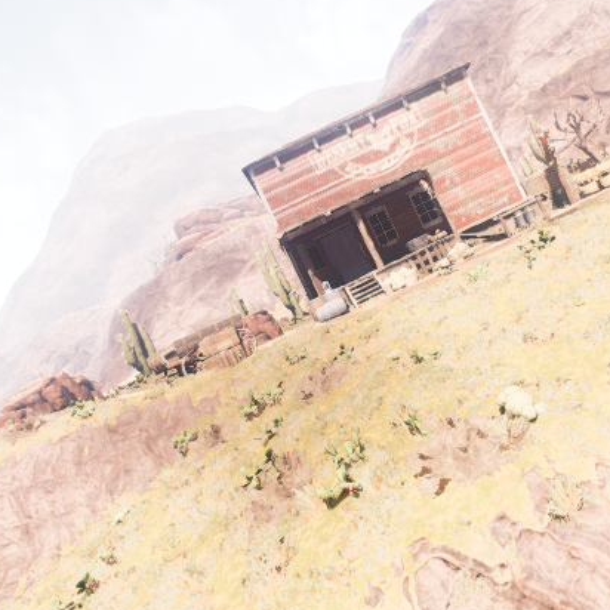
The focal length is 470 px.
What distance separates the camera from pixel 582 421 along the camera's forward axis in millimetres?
5485

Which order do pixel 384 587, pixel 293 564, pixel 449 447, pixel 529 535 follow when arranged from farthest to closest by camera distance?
1. pixel 293 564
2. pixel 449 447
3. pixel 384 587
4. pixel 529 535

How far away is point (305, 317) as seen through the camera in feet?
86.6

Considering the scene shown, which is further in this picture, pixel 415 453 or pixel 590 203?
pixel 590 203

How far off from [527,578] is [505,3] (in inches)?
2225

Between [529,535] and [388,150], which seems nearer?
[529,535]

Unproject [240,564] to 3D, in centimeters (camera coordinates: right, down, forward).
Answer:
(-90, 372, 706)

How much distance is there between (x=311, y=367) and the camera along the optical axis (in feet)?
39.8

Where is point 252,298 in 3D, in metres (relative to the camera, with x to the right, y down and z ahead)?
(-5.16, -0.79, 48.17)

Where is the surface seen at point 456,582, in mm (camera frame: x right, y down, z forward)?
(1537, 2776, 4791)

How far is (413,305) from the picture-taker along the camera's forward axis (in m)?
12.1

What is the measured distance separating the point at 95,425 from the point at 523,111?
35.6 meters

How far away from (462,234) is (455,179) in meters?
2.92

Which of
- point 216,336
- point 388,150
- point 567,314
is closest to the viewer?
point 567,314

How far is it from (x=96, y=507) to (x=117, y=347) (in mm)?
53651

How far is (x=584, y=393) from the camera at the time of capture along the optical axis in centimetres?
587

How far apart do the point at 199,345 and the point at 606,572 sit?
13344 mm

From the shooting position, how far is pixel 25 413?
1957cm

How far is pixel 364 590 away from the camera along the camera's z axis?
5.32 metres

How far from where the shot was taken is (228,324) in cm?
1724

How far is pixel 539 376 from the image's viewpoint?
6.43 m

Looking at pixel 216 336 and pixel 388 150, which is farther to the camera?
pixel 388 150

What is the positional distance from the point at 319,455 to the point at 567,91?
112ft
